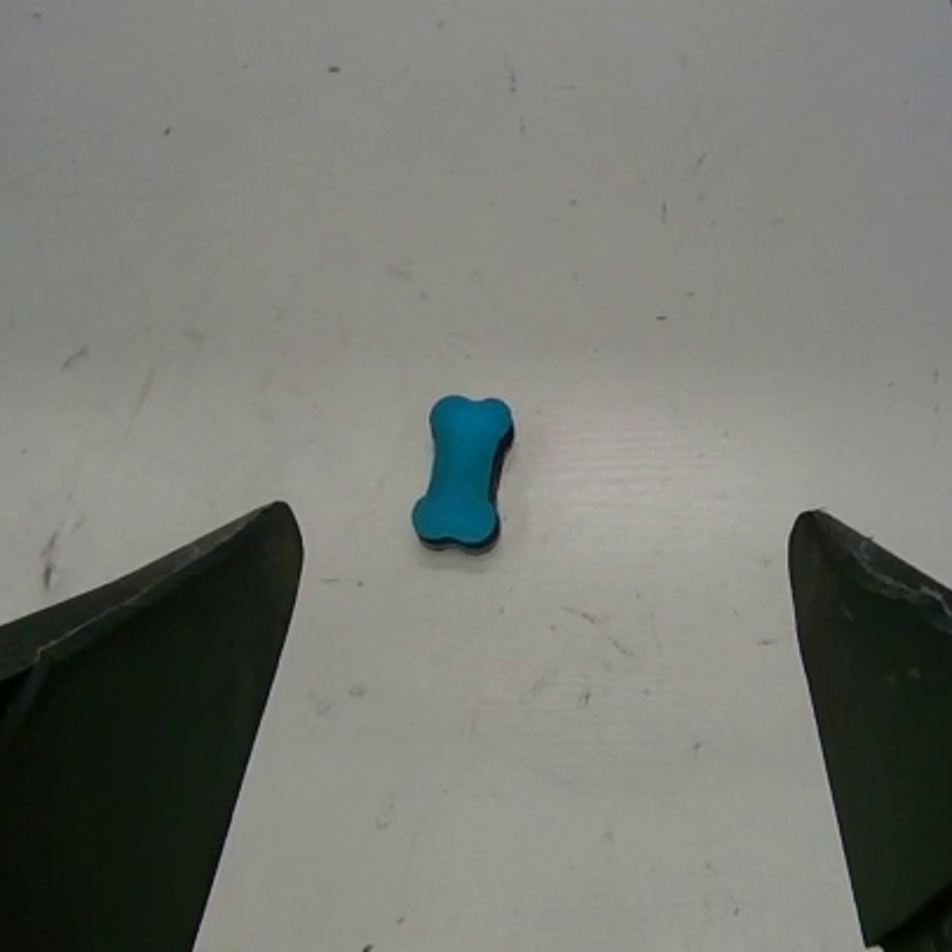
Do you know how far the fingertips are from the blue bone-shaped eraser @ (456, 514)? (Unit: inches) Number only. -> 10.7
